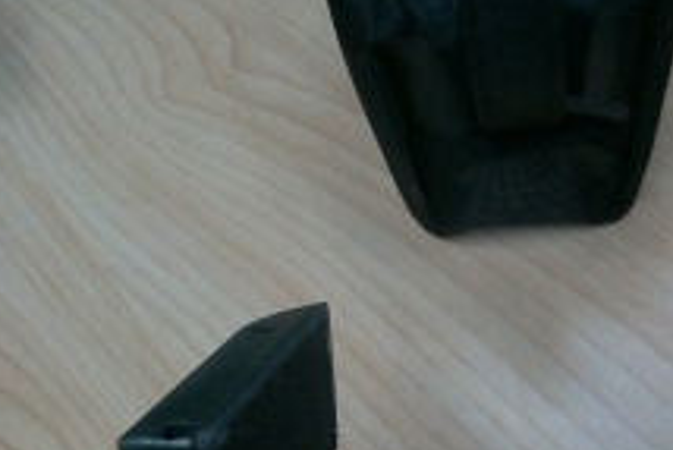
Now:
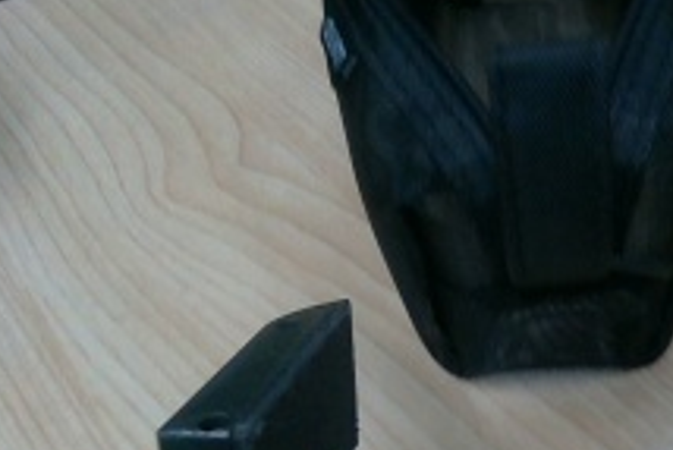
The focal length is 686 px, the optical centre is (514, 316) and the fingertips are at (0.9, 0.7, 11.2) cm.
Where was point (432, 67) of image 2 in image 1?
out of view
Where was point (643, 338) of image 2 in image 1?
[607, 192]
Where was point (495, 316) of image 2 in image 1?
[468, 168]
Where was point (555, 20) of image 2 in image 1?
out of view
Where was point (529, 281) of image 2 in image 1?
[497, 125]
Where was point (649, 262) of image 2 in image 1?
[606, 105]
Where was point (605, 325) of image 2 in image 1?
[570, 177]
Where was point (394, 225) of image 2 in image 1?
[370, 68]
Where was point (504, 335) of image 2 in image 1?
[478, 189]
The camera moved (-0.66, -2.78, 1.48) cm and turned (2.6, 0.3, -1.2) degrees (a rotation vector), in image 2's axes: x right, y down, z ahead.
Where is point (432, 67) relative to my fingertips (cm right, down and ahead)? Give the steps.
Match in image 1: out of view, so can't triangulate
Depth by eye: about 12.4 cm
Right of the camera = (x - centre x) * depth / focal length = (432 - 514) * 12.4 / 686 = -1.5 cm
Down from the camera = (y - centre y) * depth / focal length = (67 - 316) * 12.4 / 686 = -4.5 cm
Offset = (right, down, depth) - fingertips = (-1.5, -4.5, 12.4) - (0.9, 0.7, 11.2) = (-2.4, -5.2, 1.2) cm
Is that point where the fingertips would close? no
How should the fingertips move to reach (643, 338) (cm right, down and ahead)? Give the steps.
Match in image 1: (607, 192)
Lens distortion: small
Without the rotation = (607, 192) rotated by (-2.6, -0.3, 1.2) degrees = (605, 226)
Shift in y = 226 - 338 = -112 px
Pixels from centre = 226 - 316 = -90 px
Depth = (focal length * move down - pixels from centre * move ahead) / shift = (686 * (-2.78) - (-90) * 1.48) / (-112) = (-1907.08 - (-133.2)) / (-112) = -1773.88 / (-112) = 15.8 cm
Right of the camera = (x - centre x) * depth / focal length = (643 - 514) * 15.8 / 686 = 3.0 cm
Down from the camera = (y - centre y) * depth / focal length = (338 - 316) * 15.8 / 686 = 0.5 cm
Offset = (right, down, depth) - fingertips = (3.0, 0.5, 15.8) - (0.9, 0.7, 11.2) = (2.1, -0.2, 4.6) cm
Is that point where the fingertips would close? no
